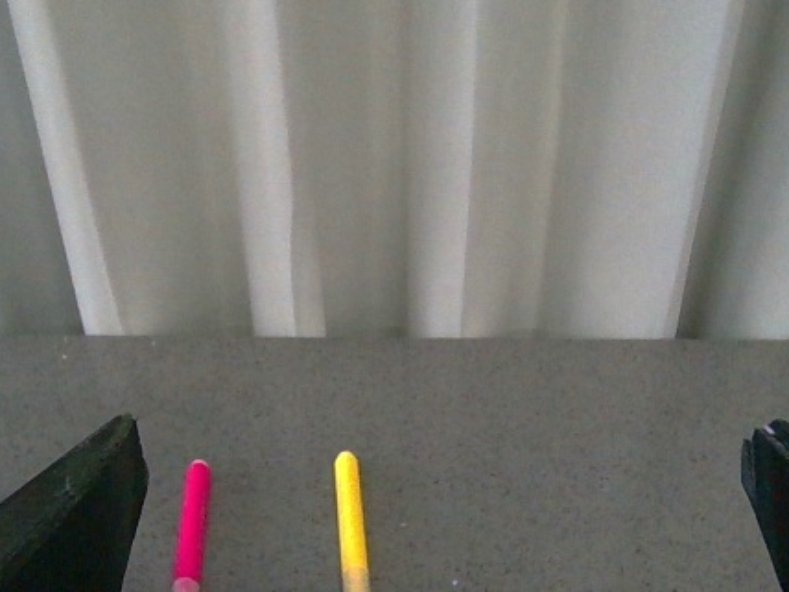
The gap from the gripper tips to the pink pen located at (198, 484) is around 16.2 in.
